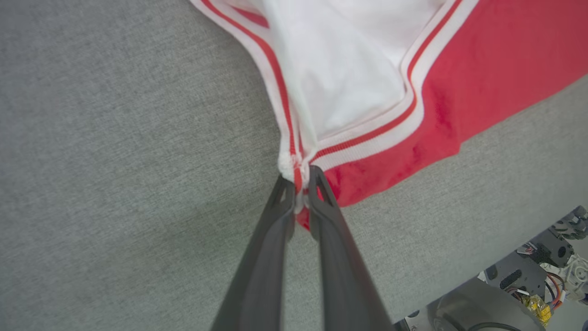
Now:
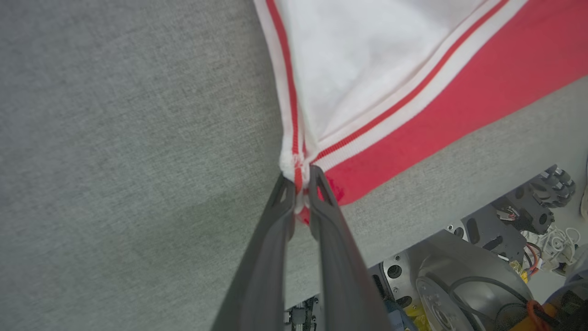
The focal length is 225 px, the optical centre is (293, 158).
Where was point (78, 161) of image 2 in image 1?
[143, 266]
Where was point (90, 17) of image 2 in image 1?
[154, 159]
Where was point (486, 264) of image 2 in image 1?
[502, 308]
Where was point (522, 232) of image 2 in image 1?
[541, 265]
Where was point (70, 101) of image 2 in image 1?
[138, 222]
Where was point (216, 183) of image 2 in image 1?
moved
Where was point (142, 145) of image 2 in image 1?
[194, 251]
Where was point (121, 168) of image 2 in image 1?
[176, 269]
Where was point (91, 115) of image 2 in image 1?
[154, 231]
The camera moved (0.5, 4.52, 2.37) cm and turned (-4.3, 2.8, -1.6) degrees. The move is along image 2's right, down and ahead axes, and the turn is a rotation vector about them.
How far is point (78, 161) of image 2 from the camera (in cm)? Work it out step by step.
Match in image 1: (143, 266)
Lens distortion: too large to triangulate
Depth ≈ 9.2 cm
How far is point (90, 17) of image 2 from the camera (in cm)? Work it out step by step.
Match in image 1: (154, 159)
Lens distortion: too large to triangulate
Depth ≈ 8.2 cm
